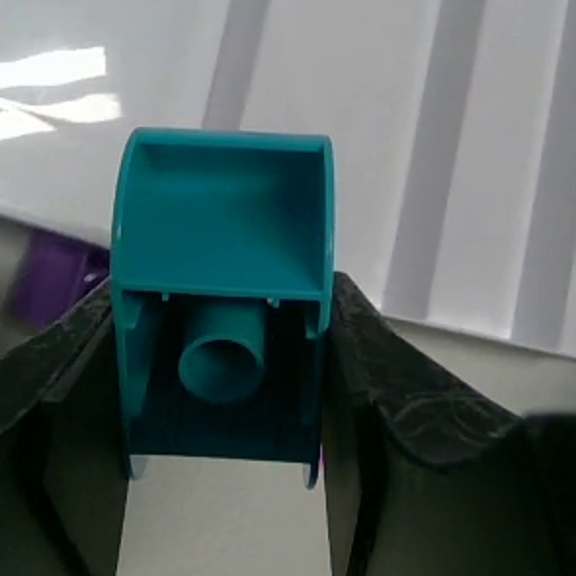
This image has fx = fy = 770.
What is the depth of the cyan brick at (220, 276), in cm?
13.1
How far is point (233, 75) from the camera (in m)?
0.310
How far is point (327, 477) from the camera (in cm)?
11.5
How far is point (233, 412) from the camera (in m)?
0.132
